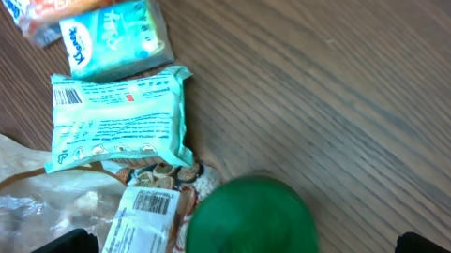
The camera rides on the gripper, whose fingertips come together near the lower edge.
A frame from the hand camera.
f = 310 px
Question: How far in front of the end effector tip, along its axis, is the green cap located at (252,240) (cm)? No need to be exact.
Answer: 4 cm.

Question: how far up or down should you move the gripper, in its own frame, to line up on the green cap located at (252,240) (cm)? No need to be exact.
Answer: Down: 4 cm.

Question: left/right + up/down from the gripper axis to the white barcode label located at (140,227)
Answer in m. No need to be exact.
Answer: Left: 0.07 m; down: 0.07 m.

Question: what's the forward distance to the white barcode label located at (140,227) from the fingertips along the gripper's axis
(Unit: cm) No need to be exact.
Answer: 9 cm.

